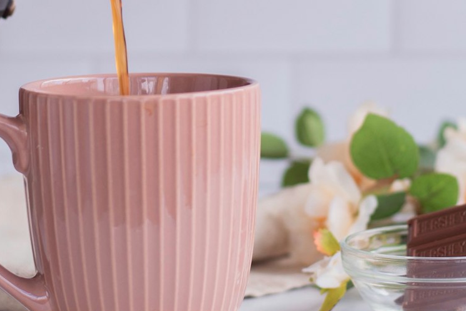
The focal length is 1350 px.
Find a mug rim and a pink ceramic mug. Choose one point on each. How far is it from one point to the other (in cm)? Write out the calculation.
Mug rim: pixel (143, 97), depth ~ 47.8 cm
Pink ceramic mug: pixel (125, 205), depth ~ 48.0 cm
Offset in the image plane ~ 3.9 cm
Depth offset = 48.0 - 47.8 = 0.2 cm
Straight-line distance = sqrt(offset in the image plane**2 + depth offset**2) = sqrt(3.9**2 + 0.2**2) = 3.9 cm
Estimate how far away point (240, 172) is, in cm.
49.6
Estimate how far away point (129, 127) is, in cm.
47.7
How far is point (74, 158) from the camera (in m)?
0.483
